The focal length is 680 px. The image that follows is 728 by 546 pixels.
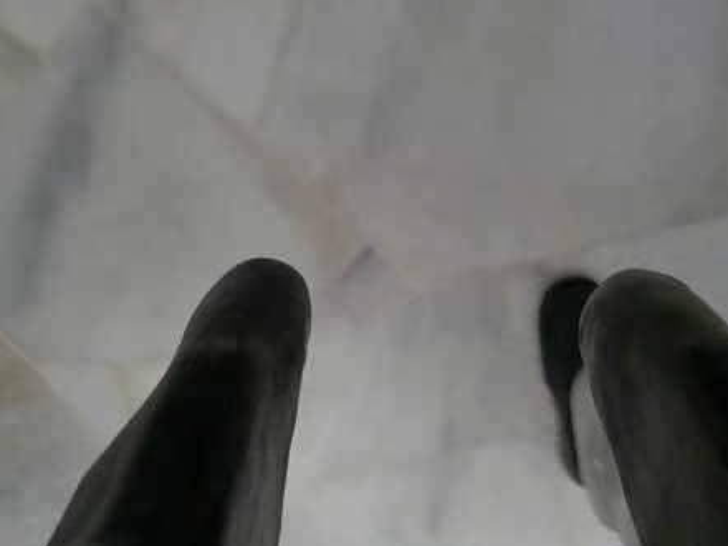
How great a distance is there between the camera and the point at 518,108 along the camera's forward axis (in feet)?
1.988

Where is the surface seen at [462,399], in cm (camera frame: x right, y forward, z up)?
(9.4, 64.0, -12.0)

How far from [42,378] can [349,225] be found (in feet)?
1.150

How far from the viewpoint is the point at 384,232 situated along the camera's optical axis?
0.633 m

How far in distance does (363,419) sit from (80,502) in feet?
1.979

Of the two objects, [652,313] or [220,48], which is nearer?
[652,313]

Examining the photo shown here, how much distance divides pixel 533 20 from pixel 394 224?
0.725 feet

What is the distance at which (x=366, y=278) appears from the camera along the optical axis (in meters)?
0.640

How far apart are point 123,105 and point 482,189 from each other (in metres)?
0.350

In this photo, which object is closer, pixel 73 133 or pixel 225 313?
pixel 225 313

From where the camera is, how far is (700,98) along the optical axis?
585 millimetres

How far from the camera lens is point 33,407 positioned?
70.3 cm

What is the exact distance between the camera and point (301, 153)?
2.087ft

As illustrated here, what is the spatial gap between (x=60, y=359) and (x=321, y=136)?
0.345 m

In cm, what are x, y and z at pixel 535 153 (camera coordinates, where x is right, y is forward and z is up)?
(15.6, 60.8, 10.9)

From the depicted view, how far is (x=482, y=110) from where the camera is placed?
61.0 centimetres

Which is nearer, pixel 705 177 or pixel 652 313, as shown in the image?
pixel 652 313

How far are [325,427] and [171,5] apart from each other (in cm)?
42.5

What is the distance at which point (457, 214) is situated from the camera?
24.50 inches

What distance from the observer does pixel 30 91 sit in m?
0.667

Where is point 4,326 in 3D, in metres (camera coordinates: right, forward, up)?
(-0.359, 0.694, -0.054)

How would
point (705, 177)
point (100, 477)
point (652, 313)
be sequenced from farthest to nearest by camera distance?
1. point (705, 177)
2. point (652, 313)
3. point (100, 477)

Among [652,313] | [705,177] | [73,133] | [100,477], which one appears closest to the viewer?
[100,477]
